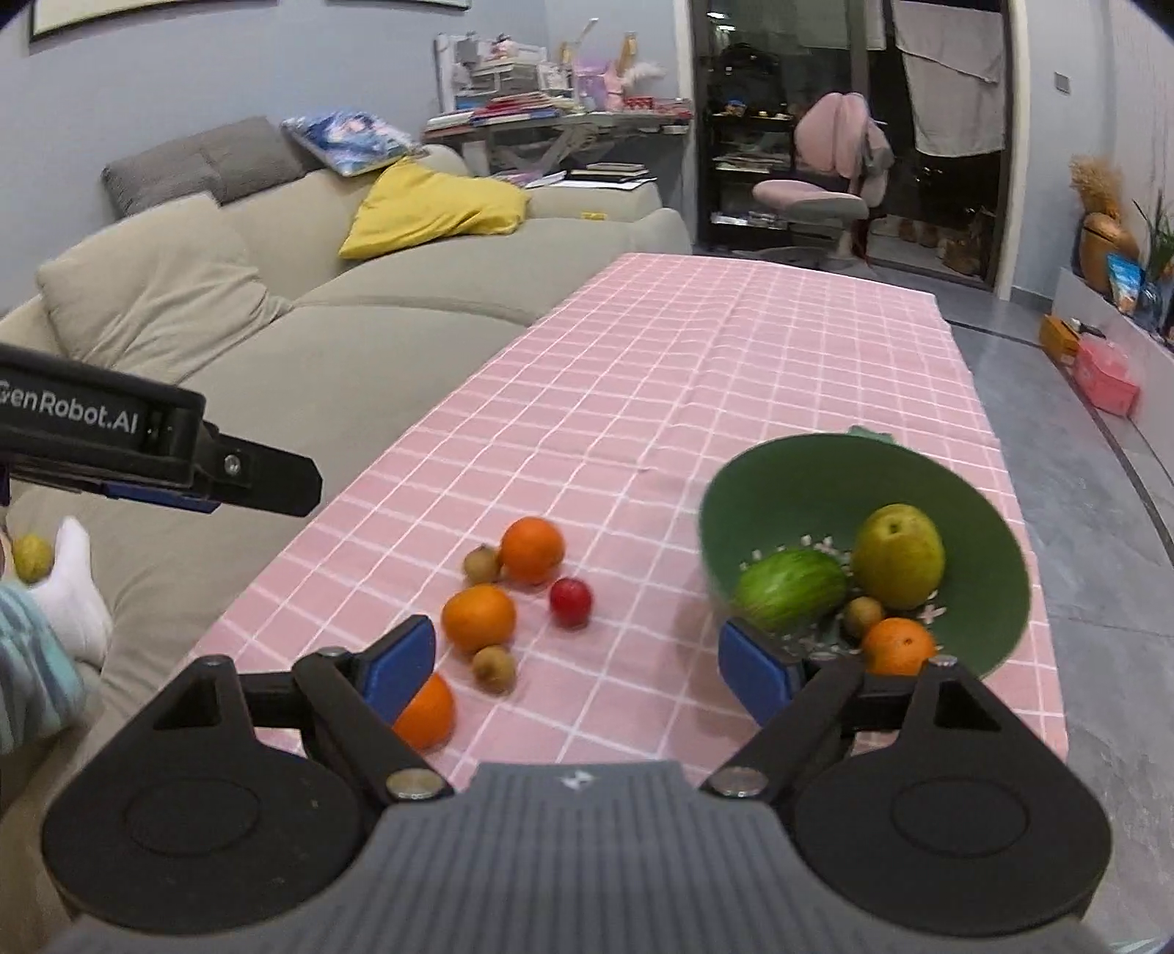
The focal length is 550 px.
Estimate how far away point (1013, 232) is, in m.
1.892
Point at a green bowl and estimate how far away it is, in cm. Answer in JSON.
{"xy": [784, 492], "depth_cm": 34.5}
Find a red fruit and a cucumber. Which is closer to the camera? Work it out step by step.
Red fruit: at (572, 597), depth ≈ 32.1 cm
Cucumber: at (789, 588), depth ≈ 20.6 cm
Depths: 20.6 < 32.1
Closer to the camera: cucumber
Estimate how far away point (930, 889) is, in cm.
3.4
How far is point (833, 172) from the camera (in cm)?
184.9
